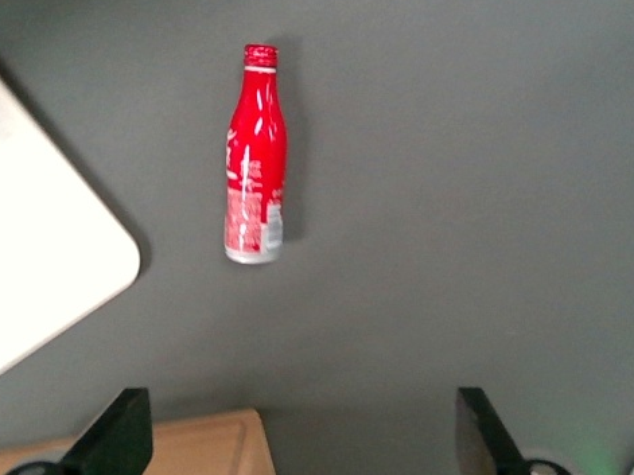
Q: Estimate how far from the lens the spot at column 601, row 18 is. I need it in mm. Answer in a sentence.
A: The range from the camera to the spot at column 601, row 18 is 447 mm.
Q: Is the spot at column 372, row 373 farther from the camera than the spot at column 486, row 405, or is it the other way around? Answer in a sentence.
A: Between the spot at column 372, row 373 and the spot at column 486, row 405, the more distant from the lens is the spot at column 372, row 373.
Q: Say the depth of the spot at column 622, row 256. I need it in mm. Answer in a sentence.
A: Looking through the camera, the spot at column 622, row 256 is about 518 mm away.
